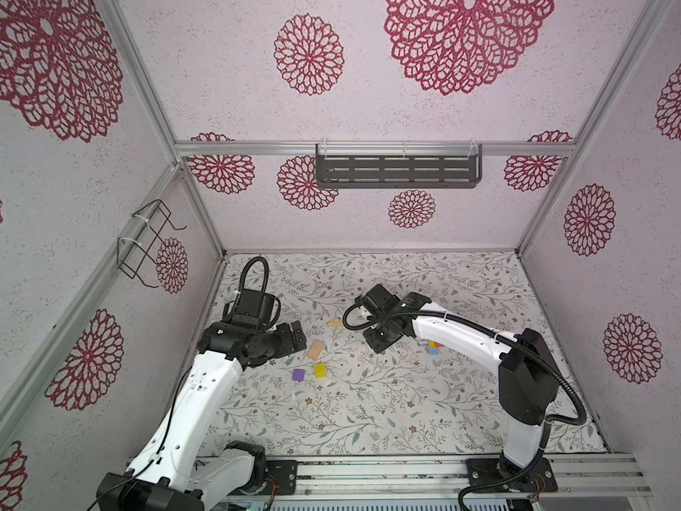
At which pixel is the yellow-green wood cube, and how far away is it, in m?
(321, 371), 0.924 m
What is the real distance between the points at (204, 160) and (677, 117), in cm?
119.5
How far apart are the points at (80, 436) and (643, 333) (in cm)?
126.9
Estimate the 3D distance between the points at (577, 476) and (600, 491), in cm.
4.8
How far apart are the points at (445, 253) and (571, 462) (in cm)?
74.0
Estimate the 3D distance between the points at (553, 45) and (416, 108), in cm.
34.3
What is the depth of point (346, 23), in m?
0.734
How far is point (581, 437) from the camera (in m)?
0.818
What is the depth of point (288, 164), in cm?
100.6
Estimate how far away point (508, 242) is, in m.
1.257
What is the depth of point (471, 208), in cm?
115.3
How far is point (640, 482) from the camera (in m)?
0.754
